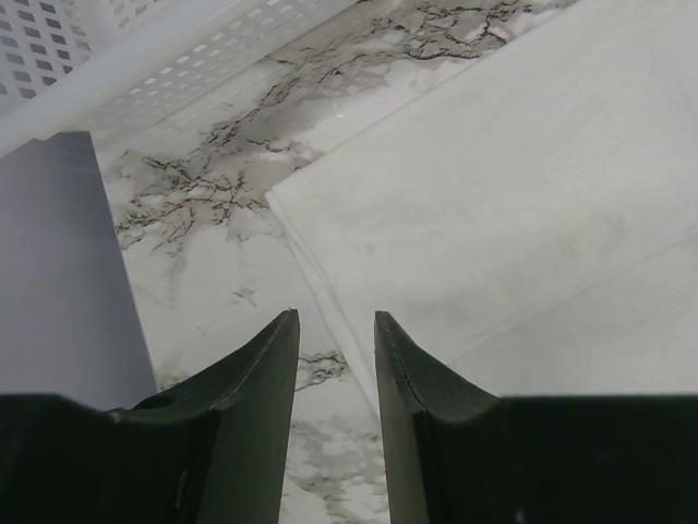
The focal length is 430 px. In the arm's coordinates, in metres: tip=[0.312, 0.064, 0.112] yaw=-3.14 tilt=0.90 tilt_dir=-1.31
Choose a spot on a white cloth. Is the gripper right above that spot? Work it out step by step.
White cloth: at (539, 175)
Going straight down, the gripper lands at: (392, 298)
Error right in the image: about 0.076 m
Error up in the image: about 0.063 m
Image right, in the arm's axes = (cos(yaw), sin(yaw)) = (cos(-3.14), sin(-3.14)) = (-1.000, -0.002)
Image up, in the arm's axes = (-sin(yaw), cos(yaw)) = (0.002, -1.000)
Move = error right * image right + error up * image up = 0.076 * (-1.000, -0.002) + 0.063 * (0.002, -1.000) = (-0.076, -0.063) m
New position = tip + move = (0.312, 0.064) + (-0.076, -0.063) = (0.236, 0.001) m
Distance to move = sqrt((-0.076)^2 + (-0.063)^2) = 0.099 m
Lined up (within 0.02 m)? 0.099 >= 0.02, so no
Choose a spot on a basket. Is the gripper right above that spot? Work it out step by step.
Basket: at (88, 64)
Going straight down, the gripper lands at: (392, 298)
Error right in the image: about -0.094 m
Error up in the image: about 0.097 m
Image right, in the arm's axes = (cos(yaw), sin(yaw)) = (cos(-3.14), sin(-3.14)) = (-1.000, -0.002)
Image up, in the arm's axes = (-sin(yaw), cos(yaw)) = (0.002, -1.000)
Move = error right * image right + error up * image up = -0.094 * (-1.000, -0.002) + 0.097 * (0.002, -1.000) = (0.094, -0.097) m
New position = tip + move = (0.312, 0.064) + (0.094, -0.097) = (0.406, -0.033) m
Distance to move = sqrt(0.094^2 + (-0.097)^2) = 0.135 m
Lined up (within 0.02 m)? 0.135 >= 0.02, so no
